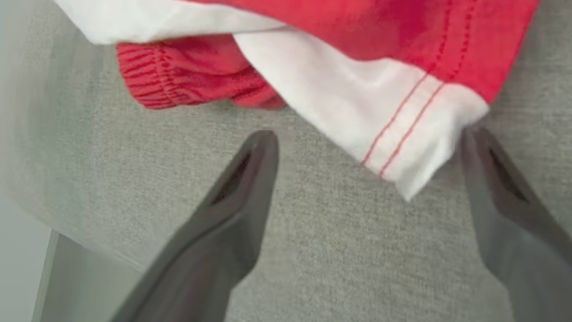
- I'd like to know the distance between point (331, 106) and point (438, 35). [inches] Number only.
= 1.2
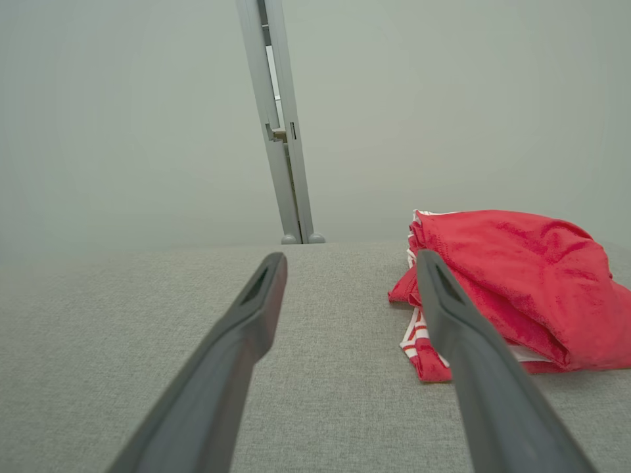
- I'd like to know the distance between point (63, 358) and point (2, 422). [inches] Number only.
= 2.6
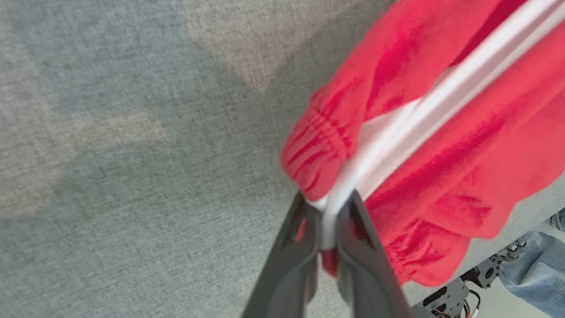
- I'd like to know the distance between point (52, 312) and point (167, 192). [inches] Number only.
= 2.4
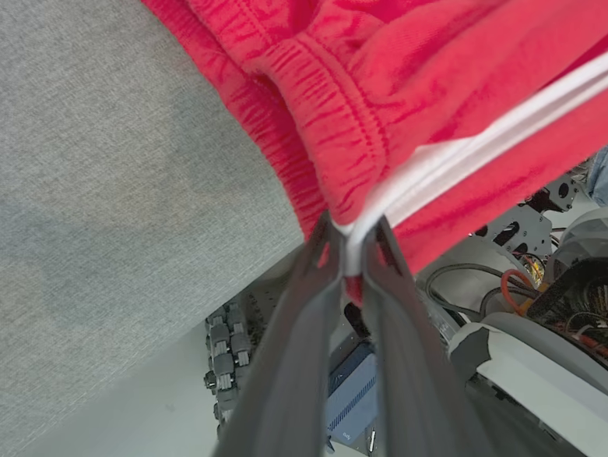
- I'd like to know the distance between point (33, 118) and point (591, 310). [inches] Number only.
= 15.0
